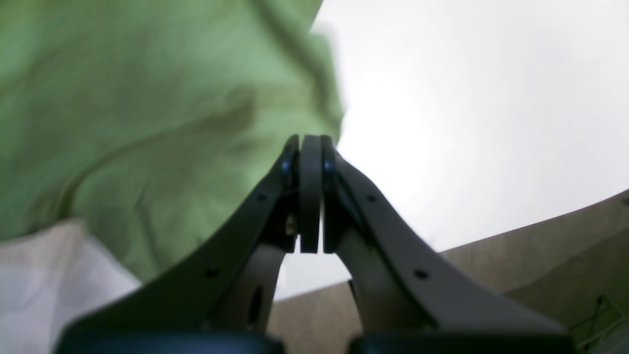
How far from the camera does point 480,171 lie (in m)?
0.220

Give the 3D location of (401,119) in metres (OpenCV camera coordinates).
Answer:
(0.064, -0.043, 0.200)

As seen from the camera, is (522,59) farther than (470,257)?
No

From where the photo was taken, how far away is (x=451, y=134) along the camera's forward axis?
0.682 ft

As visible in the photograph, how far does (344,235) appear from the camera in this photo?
0.295ft

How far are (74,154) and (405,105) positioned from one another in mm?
236

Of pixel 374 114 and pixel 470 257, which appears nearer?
pixel 374 114

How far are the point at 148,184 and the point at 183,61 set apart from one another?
0.295 feet

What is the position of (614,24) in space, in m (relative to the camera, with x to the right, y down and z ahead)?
(0.229, -0.117, 0.201)

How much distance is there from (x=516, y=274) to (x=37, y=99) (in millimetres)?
1546

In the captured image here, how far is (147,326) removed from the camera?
4.4 cm

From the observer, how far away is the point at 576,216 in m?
1.129

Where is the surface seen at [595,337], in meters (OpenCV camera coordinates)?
(1.422, 0.811, 1.334)

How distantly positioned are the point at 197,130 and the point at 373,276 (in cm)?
17.0

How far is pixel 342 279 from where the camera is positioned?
0.755ft

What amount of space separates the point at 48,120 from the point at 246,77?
0.449 ft

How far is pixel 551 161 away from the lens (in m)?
0.224

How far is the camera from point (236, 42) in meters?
0.187

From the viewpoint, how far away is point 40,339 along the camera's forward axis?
21.1 cm

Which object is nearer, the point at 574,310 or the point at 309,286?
the point at 309,286

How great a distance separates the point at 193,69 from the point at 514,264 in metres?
1.435
